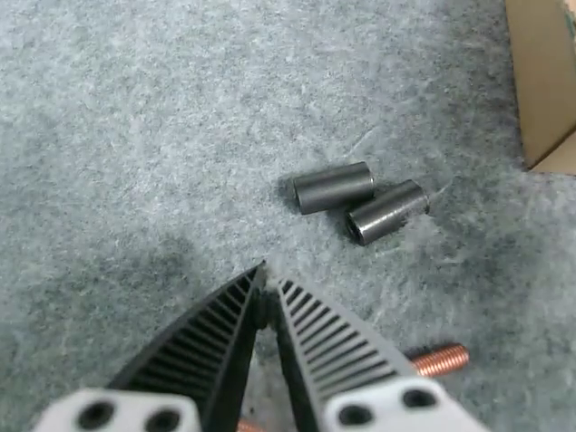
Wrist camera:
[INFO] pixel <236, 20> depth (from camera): 23.8 cm
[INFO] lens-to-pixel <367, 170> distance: 18.2 cm
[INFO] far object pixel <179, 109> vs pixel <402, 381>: pixel <179, 109>
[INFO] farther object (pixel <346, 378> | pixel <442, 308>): pixel <442, 308>
